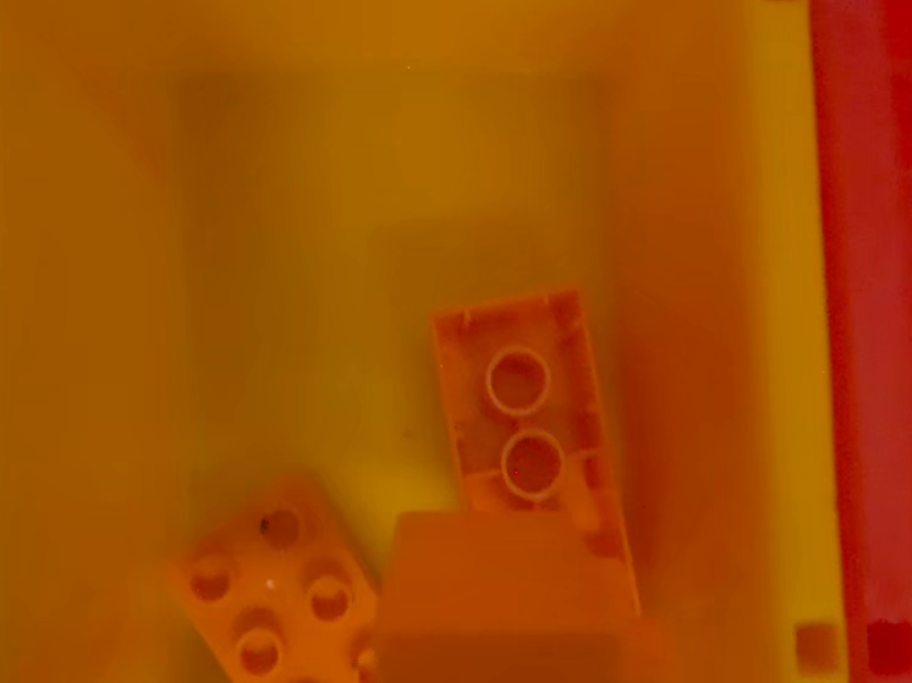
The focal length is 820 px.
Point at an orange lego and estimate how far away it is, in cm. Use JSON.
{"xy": [272, 587], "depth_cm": 16.2}
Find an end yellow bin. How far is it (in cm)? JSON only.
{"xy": [361, 1], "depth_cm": 15.9}
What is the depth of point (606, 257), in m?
0.188
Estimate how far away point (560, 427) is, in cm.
16.7
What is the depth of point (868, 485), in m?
0.115
